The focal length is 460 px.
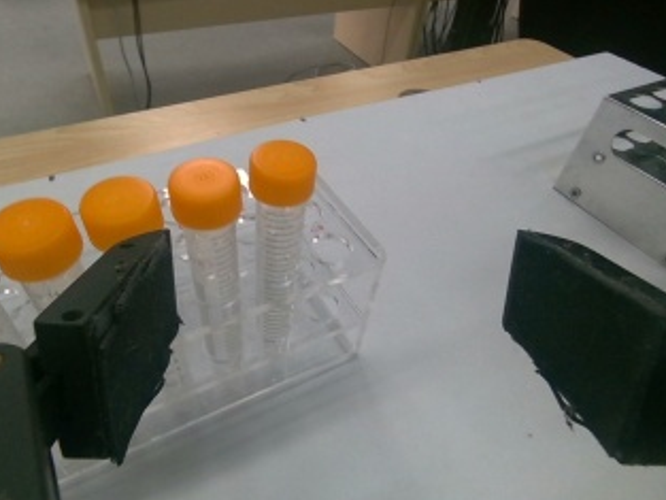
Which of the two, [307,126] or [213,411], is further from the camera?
[307,126]

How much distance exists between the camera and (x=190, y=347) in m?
0.166

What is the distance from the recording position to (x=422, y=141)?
1.256 ft

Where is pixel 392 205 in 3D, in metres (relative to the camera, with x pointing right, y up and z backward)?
(0.040, 0.031, -0.322)

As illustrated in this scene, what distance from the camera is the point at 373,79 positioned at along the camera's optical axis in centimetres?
50.2

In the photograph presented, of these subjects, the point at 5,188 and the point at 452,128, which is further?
the point at 452,128

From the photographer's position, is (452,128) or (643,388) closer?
(643,388)

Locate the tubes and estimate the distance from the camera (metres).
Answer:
(209, 252), 0.140 metres

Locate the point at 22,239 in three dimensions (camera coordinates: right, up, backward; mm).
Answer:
(-76, 3, -106)

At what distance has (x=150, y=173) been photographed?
12.57 inches

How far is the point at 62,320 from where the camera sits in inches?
2.46

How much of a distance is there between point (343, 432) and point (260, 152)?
132mm

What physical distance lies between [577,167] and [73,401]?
1.144ft

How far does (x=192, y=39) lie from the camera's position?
2151 millimetres

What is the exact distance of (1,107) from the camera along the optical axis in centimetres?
157.9

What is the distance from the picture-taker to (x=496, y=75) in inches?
21.14

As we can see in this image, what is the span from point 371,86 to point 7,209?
432mm

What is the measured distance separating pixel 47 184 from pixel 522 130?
1.238 ft
